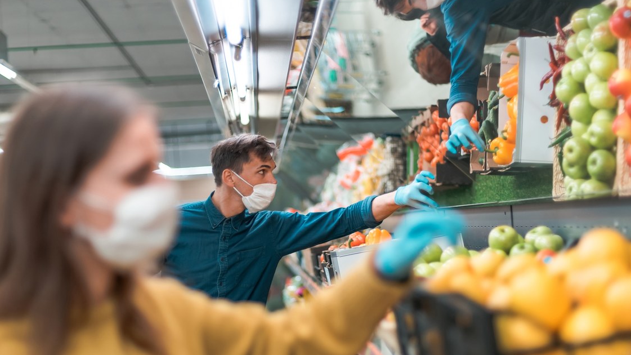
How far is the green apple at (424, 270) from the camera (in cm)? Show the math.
Opposite edges: (413, 268), (435, 270)
Actual size ≈ 8.3 cm
Size in the image = √((435 - 413)² + (270 - 268)²) = 22 px
Focal length ≈ 610 px
Distance from the camera = focal length × actual size / size in the image = 610 × 8.3 / 22 = 230.1 cm
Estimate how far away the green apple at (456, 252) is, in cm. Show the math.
Opposite edges: (439, 258), (469, 251)
Actual size ≈ 12.4 cm
Size in the image = √((469 - 439)² + (258 - 251)²) = 31 px
Distance from the camera = focal length × actual size / size in the image = 610 × 12.4 / 31 = 244.0 cm
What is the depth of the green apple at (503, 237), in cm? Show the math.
Opposite edges: (487, 239), (522, 239)
Actual size ≈ 13.0 cm
Size in the image = 522 - 487 = 35 px
Distance from the camera = focal length × actual size / size in the image = 610 × 13.0 / 35 = 226.6 cm
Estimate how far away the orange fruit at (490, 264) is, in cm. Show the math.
Opposite edges: (469, 261), (504, 260)
Actual size ≈ 8.0 cm
Size in the image = √((504 - 469)² + (261 - 260)²) = 35 px
Distance from the camera = focal length × actual size / size in the image = 610 × 8.0 / 35 = 139.4 cm
